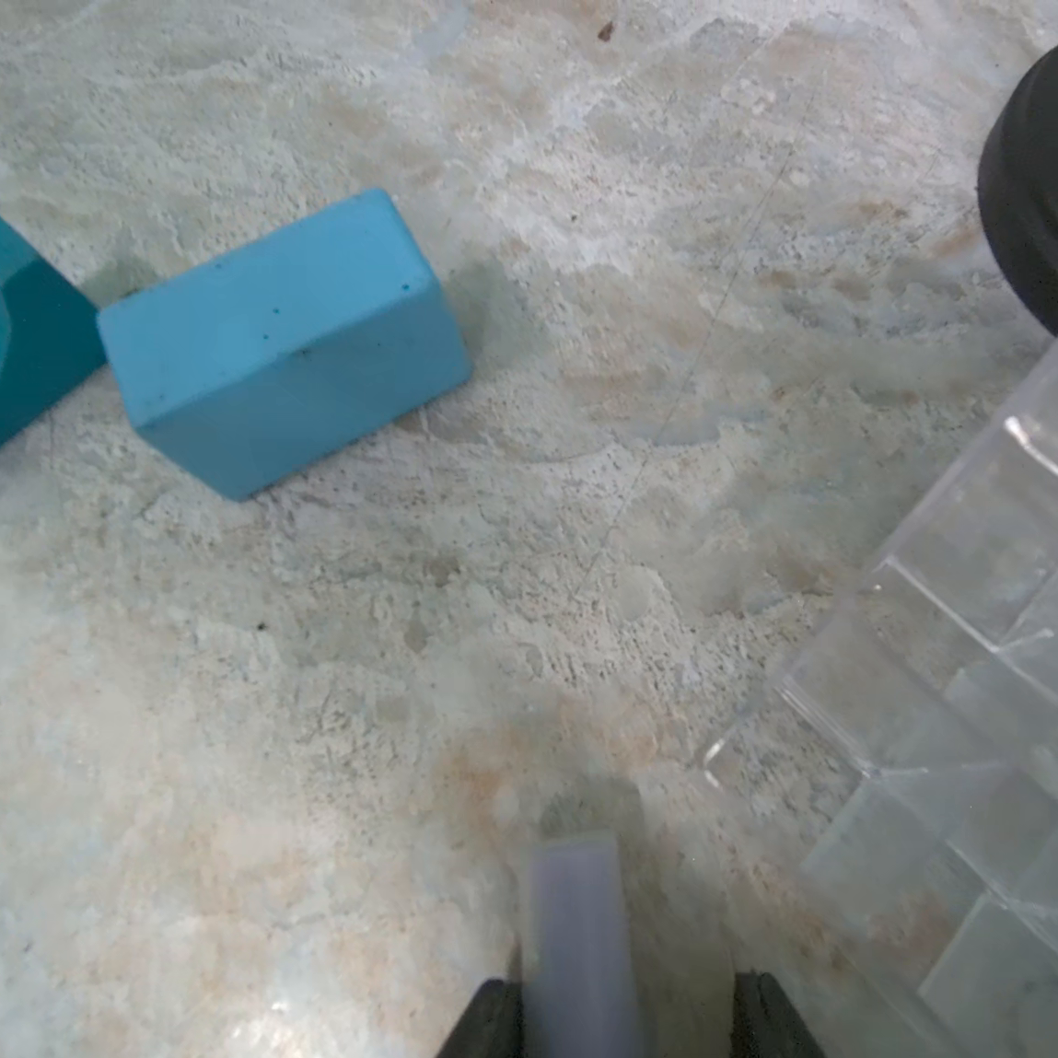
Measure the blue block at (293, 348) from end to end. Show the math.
Actual size ≈ 5.2 cm
Endpoints: (131, 423), (438, 283)
Size in pixels = sqrt((438 - 131)^2 + (423 - 283)^2) = 337 px
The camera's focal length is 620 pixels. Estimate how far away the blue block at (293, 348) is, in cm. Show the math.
Distance from the camera = focal length * actual size / size in pixels = 620 * 5.2 / 337 = 9.6 cm
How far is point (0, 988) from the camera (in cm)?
9.9
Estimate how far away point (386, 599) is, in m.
0.11
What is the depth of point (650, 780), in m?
0.10
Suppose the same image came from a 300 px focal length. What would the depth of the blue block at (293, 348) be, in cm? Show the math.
Distance from the camera = focal length * actual size / size in pixels = 300 * 5.2 / 337 = 4.6 cm
